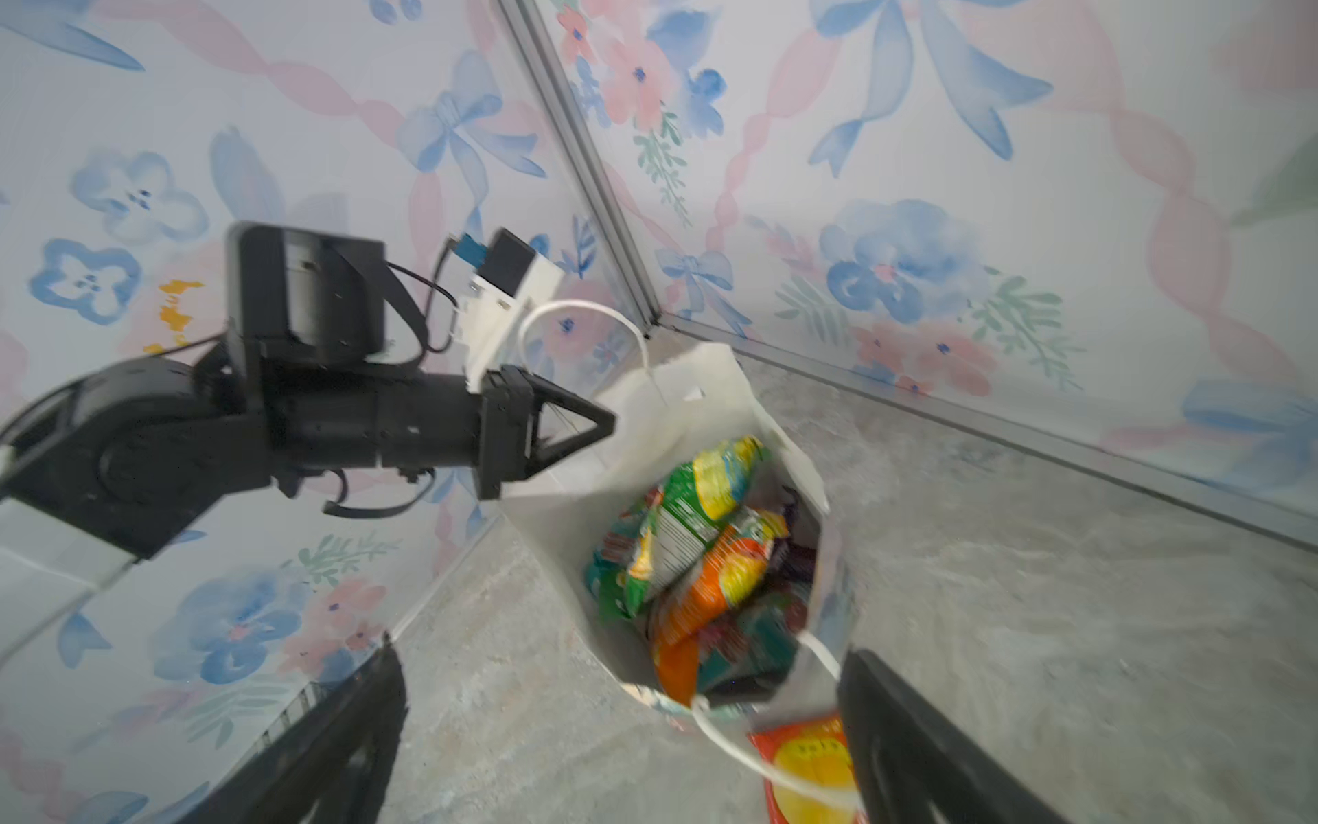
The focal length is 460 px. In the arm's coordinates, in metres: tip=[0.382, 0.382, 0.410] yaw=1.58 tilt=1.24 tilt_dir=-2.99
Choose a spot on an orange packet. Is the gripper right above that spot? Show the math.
Orange packet: pixel (807, 750)
Going straight down, the gripper lands at: (802, 814)
Offset right in the image ~ 0.014 m
Offset up in the image ~ 0.036 m
Image right, in the arm's axes = (cos(yaw), sin(yaw)) = (cos(1.58), sin(1.58)) = (-0.009, 1.000)
Image up, in the arm's axes = (-sin(yaw), cos(yaw)) = (-1.000, -0.009)
Move = offset right * image right + offset up * image up = 0.014 * (-0.009, 1.000) + 0.036 * (-1.000, -0.009) = (-0.036, 0.014) m
Goal = tip + move = (0.382, 0.382) + (-0.036, 0.014) = (0.346, 0.396) m
Length of the move = sqrt((-0.036)**2 + 0.014**2) = 0.039 m
Lined up (within 0.02 m)? 0.039 >= 0.02, so no
